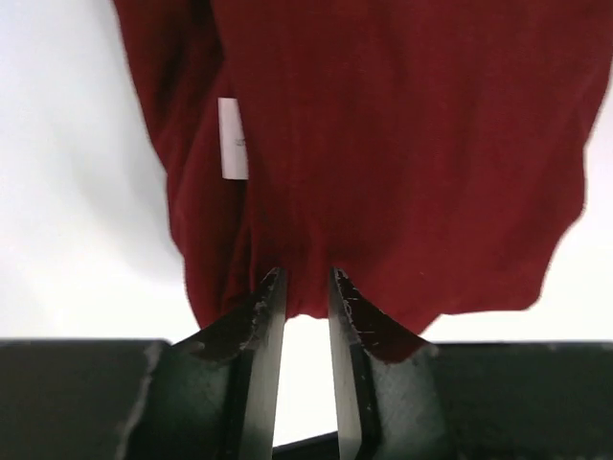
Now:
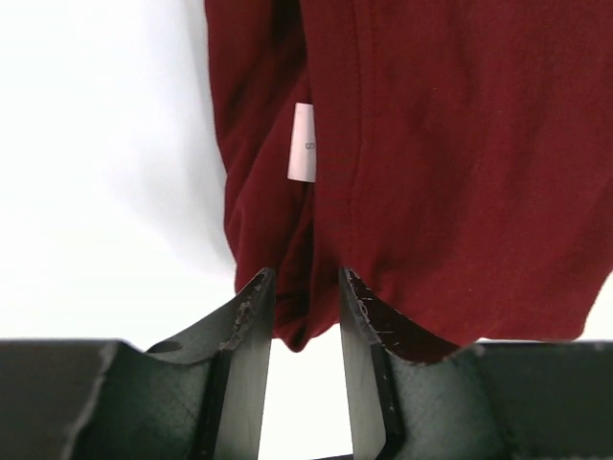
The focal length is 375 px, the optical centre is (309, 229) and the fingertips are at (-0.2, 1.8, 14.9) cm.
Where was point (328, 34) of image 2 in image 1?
[245, 21]
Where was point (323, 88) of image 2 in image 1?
[245, 80]
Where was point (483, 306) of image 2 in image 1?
[438, 285]
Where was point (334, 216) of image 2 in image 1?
[275, 211]
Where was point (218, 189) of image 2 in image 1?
[159, 187]
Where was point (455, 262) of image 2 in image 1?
[405, 246]
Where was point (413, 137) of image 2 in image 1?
[346, 126]
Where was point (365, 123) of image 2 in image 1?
[293, 114]
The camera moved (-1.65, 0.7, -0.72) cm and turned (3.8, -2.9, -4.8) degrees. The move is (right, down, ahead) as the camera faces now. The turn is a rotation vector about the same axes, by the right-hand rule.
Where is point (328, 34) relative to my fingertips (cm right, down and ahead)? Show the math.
Same point in image 1: (245, 21)
Lens distortion: small
Without the rotation = (245, 21) rotated by (-3.8, 2.9, 4.8) degrees = (282, 50)
Parallax in x = 282 - 328 = -46 px
Pixels from centre = 282 - 309 = -27 px
Depth = (focal length * move right - pixels from centre * move ahead) / parallax = (375 * (-1.65) - (-27) * (-0.72)) / (-46) = (-618.75 - 19.44) / (-46) = -638.19 / (-46) = 13.9 cm
Right of the camera = (x - centre x) * depth / focal length = (328 - 309) * 13.9 / 375 = 0.7 cm
Down from the camera = (y - centre y) * depth / focal length = (34 - 229) * 13.9 / 375 = -7.2 cm
Offset = (right, down, depth) - fingertips = (0.7, -7.2, 13.9) - (-0.2, 1.8, 14.9) = (0.9, -9.0, -1.0) cm
Is that point where the fingertips would close? no
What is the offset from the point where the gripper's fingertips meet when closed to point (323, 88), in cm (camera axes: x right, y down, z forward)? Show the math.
Same point in image 1: (245, 80)
Lens distortion: small
Without the rotation = (245, 80) rotated by (-3.8, 2.9, 4.8) degrees = (277, 105)
Parallax in x = 277 - 323 = -46 px
Pixels from centre = 277 - 309 = -32 px
Depth = (focal length * move right - pixels from centre * move ahead) / parallax = (375 * (-1.65) - (-32) * (-0.72)) / (-46) = (-618.75 - 23.04) / (-46) = -641.79 / (-46) = 14.0 cm
Right of the camera = (x - centre x) * depth / focal length = (323 - 309) * 14.0 / 375 = 0.5 cm
Down from the camera = (y - centre y) * depth / focal length = (88 - 229) * 14.0 / 375 = -5.3 cm
Offset = (right, down, depth) - fingertips = (0.5, -5.3, 14.0) - (-0.2, 1.8, 14.9) = (0.7, -7.1, -0.9) cm
Is that point where the fingertips would close? no
